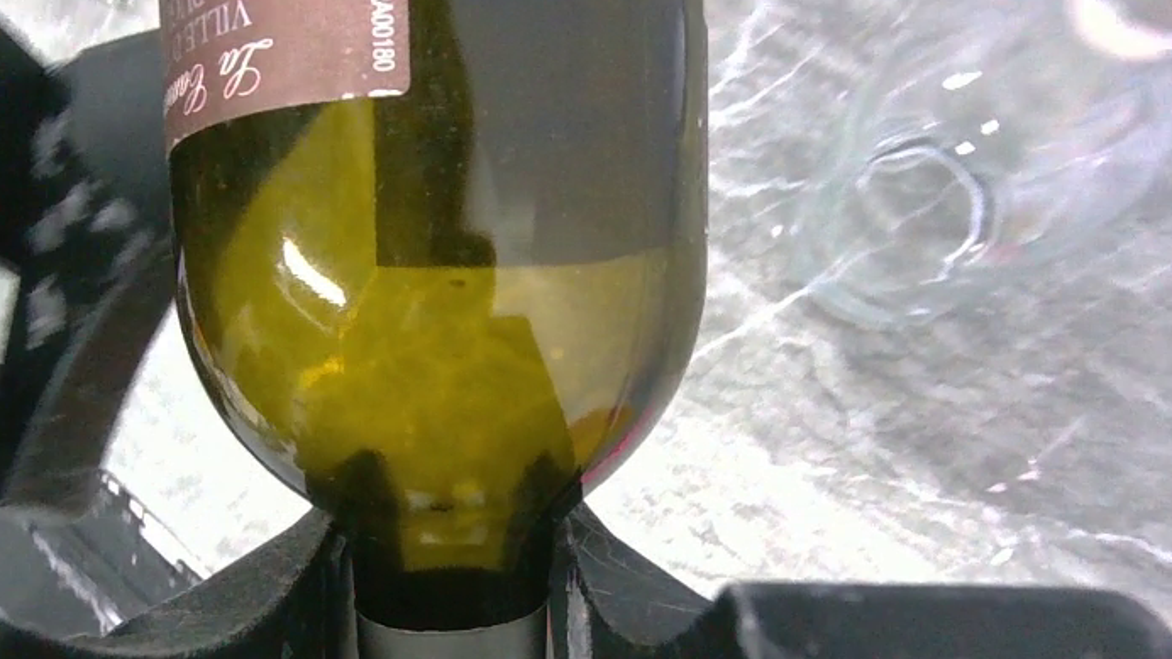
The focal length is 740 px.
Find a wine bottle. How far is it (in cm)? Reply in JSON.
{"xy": [441, 155], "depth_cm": 8.9}
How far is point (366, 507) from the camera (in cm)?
10.4
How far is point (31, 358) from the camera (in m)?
0.140
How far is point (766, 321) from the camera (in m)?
0.373
